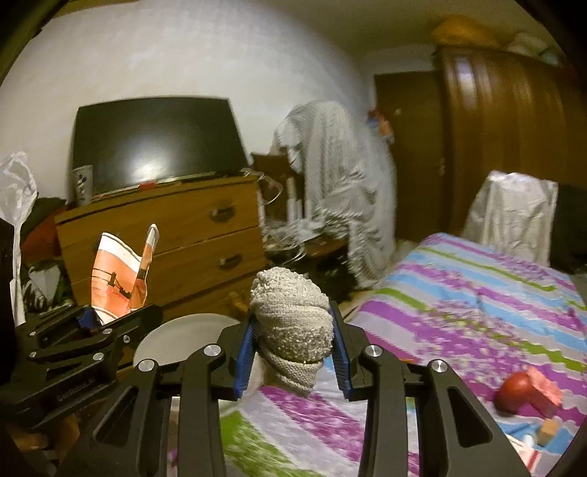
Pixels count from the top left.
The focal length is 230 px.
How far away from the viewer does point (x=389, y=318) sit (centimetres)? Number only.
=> 46.9
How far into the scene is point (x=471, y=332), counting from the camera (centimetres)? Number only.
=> 37.5
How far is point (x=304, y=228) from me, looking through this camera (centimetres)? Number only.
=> 128.9
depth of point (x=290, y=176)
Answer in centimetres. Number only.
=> 144.1
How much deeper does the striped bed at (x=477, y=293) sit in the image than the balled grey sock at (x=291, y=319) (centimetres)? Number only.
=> 43.4
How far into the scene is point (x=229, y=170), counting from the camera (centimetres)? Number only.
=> 100.0
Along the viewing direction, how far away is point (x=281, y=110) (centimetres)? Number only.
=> 133.9
